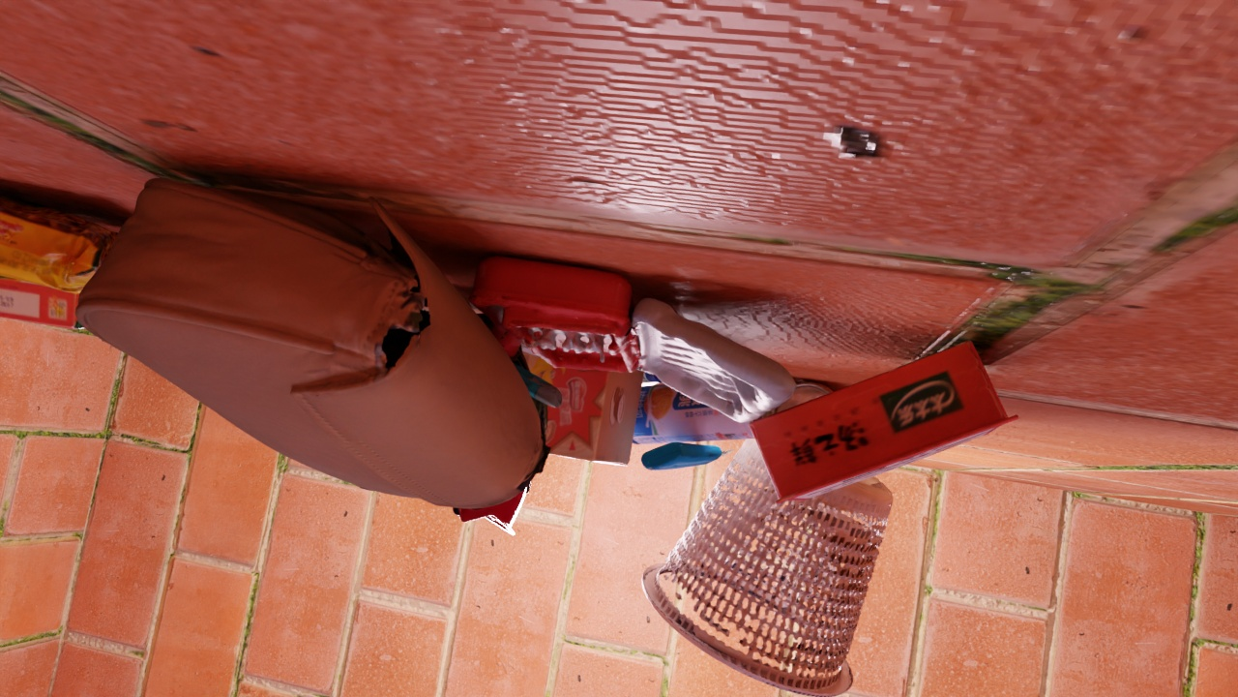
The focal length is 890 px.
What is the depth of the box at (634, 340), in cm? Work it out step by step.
Edges: (473, 286), (795, 383)
Real span parallel to the image plane ≈ 18.1 cm
Span in pixels = √((795 − 473)² + (383 − 286)²) = 336 px
Depth = focal length × real span / span in pixels = 890 × 18.1 / 336 = 47.9 cm
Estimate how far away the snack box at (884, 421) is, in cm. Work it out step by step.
Edges: (765, 465), (991, 380)
Real span parallel to the image plane ≈ 12.3 cm
Span in pixels = √((991 − 765)² + (465 − 380)²) = 241 px
Depth = focal length × real span / span in pixels = 890 × 12.3 / 241 = 45.4 cm
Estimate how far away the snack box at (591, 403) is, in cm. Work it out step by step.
Edges: (525, 358), (642, 377)
Real span parallel to the image plane ≈ 10.2 cm
Span in pixels = √((642 − 525)² + (377 − 358)²) = 119 px
Depth = focal length × real span / span in pixels = 890 × 10.2 / 119 = 76.3 cm
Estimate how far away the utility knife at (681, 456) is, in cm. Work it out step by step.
Edges: (641, 460), (721, 449)
Real span parallel to the image plane ≈ 7.3 cm
Span in pixels = √((721 − 641)² + (460 − 449)²) = 81 px
Depth = focal length × real span / span in pixels = 890 × 7.3 / 81 = 80.2 cm
